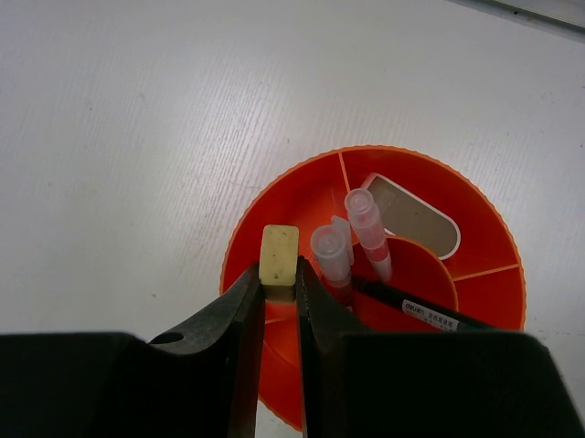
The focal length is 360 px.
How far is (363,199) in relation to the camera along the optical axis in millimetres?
104

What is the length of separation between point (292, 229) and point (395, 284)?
2.95 inches

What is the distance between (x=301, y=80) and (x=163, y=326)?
214 mm

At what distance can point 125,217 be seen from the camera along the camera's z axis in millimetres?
273

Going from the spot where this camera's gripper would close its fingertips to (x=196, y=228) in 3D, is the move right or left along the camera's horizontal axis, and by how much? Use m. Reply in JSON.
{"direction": "left", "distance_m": 0.068}

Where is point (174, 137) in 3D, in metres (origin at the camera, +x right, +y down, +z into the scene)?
(-0.091, -0.064, 0.274)

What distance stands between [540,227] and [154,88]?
12.26 inches

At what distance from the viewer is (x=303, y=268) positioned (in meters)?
0.130

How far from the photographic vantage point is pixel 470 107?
0.272 metres

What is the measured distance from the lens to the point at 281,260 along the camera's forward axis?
13.0 centimetres

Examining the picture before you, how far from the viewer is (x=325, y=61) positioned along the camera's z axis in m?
0.274

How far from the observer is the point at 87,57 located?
0.276m

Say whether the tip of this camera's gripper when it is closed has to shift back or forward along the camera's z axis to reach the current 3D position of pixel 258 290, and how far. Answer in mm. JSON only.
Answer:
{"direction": "back", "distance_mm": 36}

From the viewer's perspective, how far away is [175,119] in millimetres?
274

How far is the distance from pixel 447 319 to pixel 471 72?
21.3cm

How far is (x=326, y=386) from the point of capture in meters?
0.046

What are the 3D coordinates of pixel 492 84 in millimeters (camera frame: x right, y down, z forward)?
(151, -104, 272)

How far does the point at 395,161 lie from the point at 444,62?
0.455 ft

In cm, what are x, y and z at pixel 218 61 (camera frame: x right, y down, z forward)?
(-5.8, -12.3, 27.5)

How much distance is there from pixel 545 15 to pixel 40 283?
444 mm

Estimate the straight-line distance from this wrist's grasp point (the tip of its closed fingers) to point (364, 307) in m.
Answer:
0.066

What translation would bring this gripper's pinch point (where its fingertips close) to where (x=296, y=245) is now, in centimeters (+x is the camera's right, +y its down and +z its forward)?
(0.6, -1.0, -1.7)
